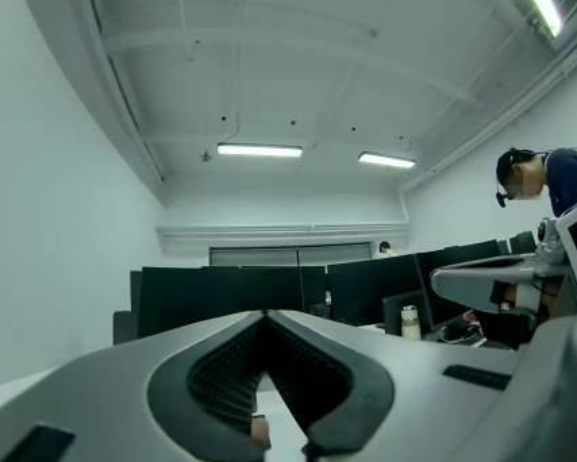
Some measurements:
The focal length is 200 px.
Q1. Nearer to camera: the spot at pixel (457, 174), or the spot at pixel (316, 31)? Reply in plain English.
A1. Should be the spot at pixel (316, 31).

Q2. Looking at this photo, what's the depth of the spot at pixel (185, 310)? Reply in plain English.
A2. Maybe 0.59 meters.

Q3. Find the distance between the spot at pixel (353, 285) and the camera. Reply in plain English.
A3. Depth: 1.17 meters.

Q4. Work out which of the spot at pixel (345, 100) and the spot at pixel (173, 173) is closer to the camera. Reply in plain English.
A4. The spot at pixel (345, 100) is the nearer one.

